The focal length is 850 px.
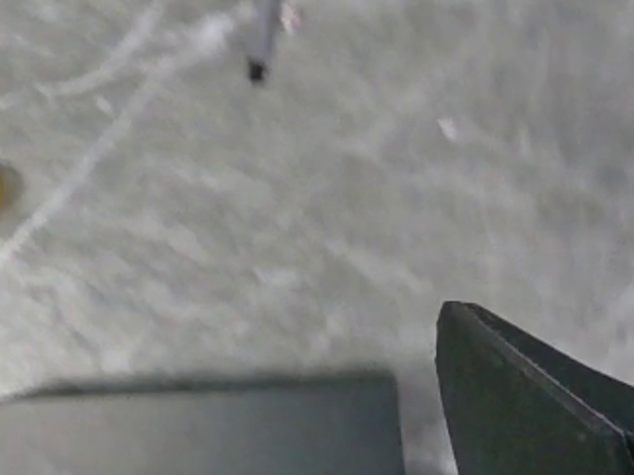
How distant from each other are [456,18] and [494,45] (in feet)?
0.057

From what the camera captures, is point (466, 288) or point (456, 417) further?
point (466, 288)

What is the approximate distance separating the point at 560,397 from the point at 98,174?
28.3cm

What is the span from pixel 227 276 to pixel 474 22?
13.6 cm

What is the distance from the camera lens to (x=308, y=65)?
13.20 inches

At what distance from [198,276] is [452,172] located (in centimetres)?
10.8

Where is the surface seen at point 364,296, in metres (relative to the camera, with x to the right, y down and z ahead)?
(0.017, 0.022, 0.329)

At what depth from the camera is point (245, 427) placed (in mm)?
310

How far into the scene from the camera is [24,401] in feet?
1.078

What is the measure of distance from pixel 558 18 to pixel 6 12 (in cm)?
23.0

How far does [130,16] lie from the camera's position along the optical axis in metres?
0.351

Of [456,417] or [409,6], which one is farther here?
[409,6]

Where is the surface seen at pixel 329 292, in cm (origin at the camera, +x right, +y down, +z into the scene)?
(0.4, 2.1, 33.1)

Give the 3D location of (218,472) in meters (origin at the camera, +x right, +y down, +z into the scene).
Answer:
(-0.037, 0.086, 0.312)

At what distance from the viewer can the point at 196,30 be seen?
34.5 centimetres

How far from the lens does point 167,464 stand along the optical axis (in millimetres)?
315

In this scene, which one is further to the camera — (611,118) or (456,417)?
(611,118)

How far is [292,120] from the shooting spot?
0.336 meters

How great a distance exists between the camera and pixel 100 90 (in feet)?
1.156

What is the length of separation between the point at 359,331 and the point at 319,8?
127 millimetres

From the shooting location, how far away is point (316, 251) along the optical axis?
33.3cm
